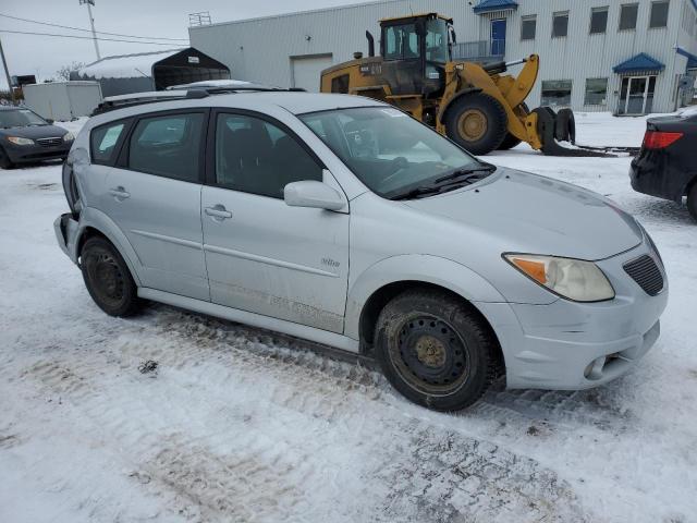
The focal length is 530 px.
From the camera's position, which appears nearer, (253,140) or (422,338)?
(422,338)

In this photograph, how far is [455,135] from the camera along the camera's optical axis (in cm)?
1176

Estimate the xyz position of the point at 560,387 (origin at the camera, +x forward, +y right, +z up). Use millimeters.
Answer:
(2561, 1022, -607)

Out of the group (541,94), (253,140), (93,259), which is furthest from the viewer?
(541,94)

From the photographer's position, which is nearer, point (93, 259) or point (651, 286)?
point (651, 286)

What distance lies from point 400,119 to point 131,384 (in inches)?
103

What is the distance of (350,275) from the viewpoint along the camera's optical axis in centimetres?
291

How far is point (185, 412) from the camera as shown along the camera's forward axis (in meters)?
2.97

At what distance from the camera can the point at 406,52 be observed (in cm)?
1198

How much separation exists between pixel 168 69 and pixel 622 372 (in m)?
37.6

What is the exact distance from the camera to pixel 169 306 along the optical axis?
445cm

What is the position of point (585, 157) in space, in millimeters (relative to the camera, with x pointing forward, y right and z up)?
(10656, 4758, 2089)

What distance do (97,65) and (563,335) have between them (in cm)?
4233

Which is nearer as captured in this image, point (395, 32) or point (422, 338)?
point (422, 338)

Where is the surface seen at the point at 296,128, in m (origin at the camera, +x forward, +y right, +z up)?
(3.17, -0.31, 0.80)

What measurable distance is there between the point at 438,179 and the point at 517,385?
1.32 metres

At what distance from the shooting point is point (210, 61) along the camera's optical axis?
36.3m

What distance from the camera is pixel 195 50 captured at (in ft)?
115

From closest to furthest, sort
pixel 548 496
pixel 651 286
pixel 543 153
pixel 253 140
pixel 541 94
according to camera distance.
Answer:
1. pixel 548 496
2. pixel 651 286
3. pixel 253 140
4. pixel 543 153
5. pixel 541 94

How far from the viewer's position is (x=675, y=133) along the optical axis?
5590 mm

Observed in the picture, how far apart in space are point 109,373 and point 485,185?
2.65m

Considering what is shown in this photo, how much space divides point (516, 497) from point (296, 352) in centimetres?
172

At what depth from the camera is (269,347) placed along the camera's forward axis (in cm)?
366
